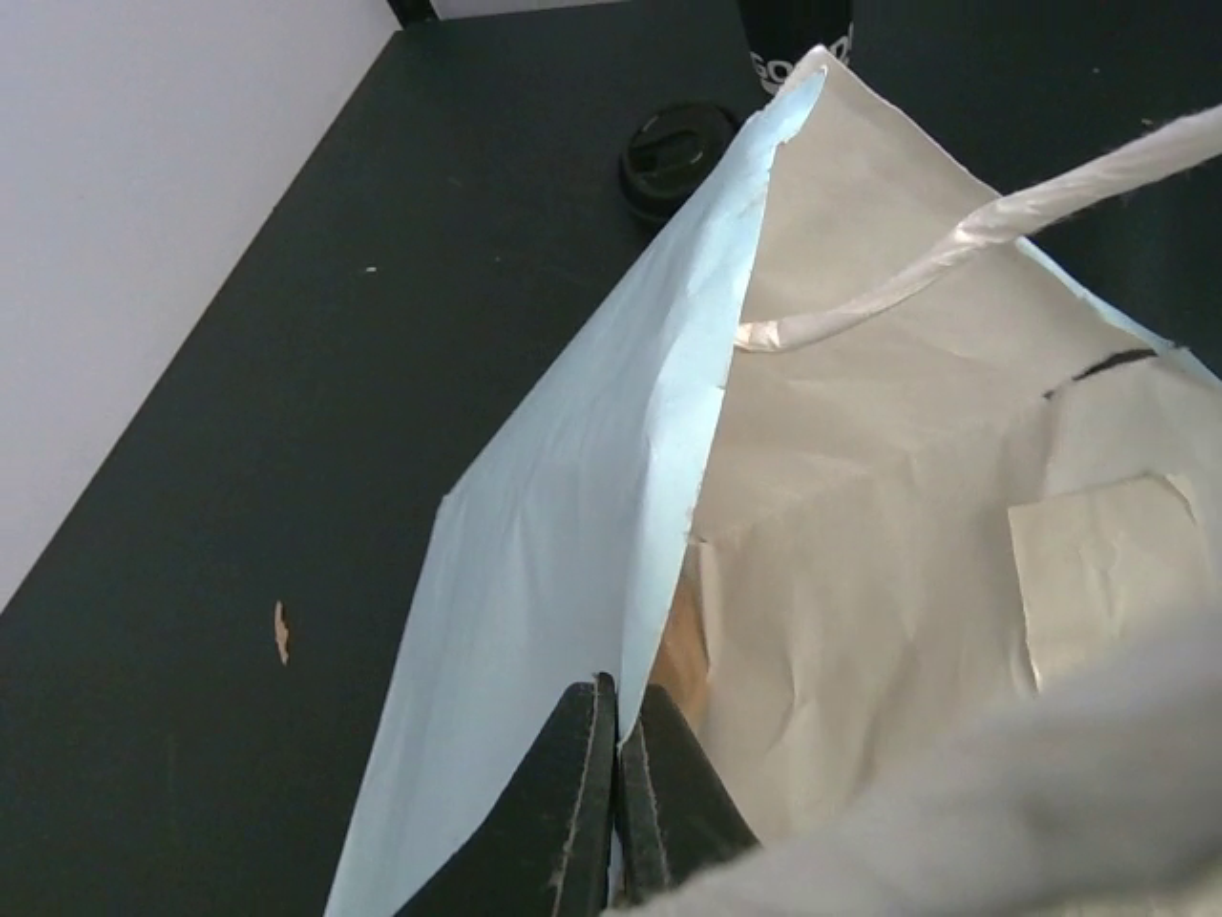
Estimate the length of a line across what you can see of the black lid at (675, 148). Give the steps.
Physical size ≈ 8.0 cm
Opposite edges: (629, 204), (713, 104)
Size in the image = √((713 - 629)² + (204 - 104)²) = 131 px
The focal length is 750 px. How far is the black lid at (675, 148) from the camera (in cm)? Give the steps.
Distance from the camera = focal length · physical size / size in the image = 750 · 8.0 / 131 = 45.8 cm
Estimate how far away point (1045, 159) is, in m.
0.43
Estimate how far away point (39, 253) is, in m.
0.53
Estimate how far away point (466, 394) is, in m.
0.49
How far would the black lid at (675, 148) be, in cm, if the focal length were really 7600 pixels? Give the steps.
Distance from the camera = focal length · physical size / size in the image = 7600 · 8.0 / 131 = 464.1 cm
